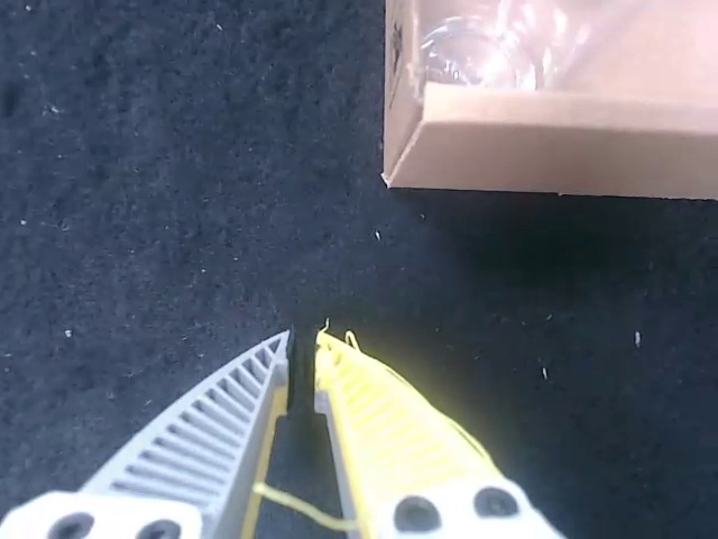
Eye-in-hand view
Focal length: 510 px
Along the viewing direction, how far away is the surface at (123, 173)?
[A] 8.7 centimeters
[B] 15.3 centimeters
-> B
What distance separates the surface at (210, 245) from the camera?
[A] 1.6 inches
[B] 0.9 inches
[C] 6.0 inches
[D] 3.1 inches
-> C
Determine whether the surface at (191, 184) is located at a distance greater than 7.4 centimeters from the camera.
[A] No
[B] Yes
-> B
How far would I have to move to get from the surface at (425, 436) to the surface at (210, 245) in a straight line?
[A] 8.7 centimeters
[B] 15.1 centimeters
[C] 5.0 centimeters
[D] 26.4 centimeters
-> A
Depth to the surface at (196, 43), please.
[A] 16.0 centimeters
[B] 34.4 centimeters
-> A
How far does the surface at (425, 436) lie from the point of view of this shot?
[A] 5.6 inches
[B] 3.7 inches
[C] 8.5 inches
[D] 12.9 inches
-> B
